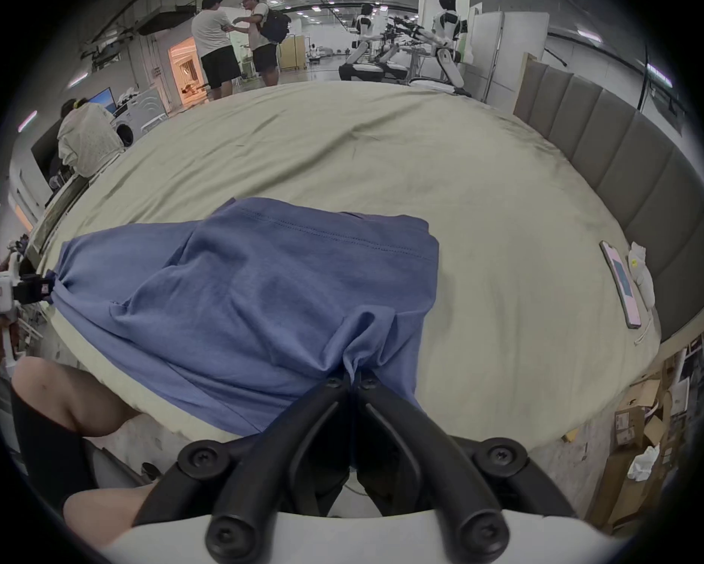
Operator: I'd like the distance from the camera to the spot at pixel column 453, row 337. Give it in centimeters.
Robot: approximately 13.0 cm
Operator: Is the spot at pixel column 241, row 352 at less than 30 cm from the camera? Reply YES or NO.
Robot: YES
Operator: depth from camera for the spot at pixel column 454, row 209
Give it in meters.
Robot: approximately 0.192 m
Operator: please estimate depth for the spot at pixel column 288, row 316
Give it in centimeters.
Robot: approximately 17.3 cm
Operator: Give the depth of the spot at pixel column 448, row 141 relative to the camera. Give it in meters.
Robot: approximately 0.287 m
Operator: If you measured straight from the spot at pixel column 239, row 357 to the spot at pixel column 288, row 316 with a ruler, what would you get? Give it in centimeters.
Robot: approximately 5.8 cm
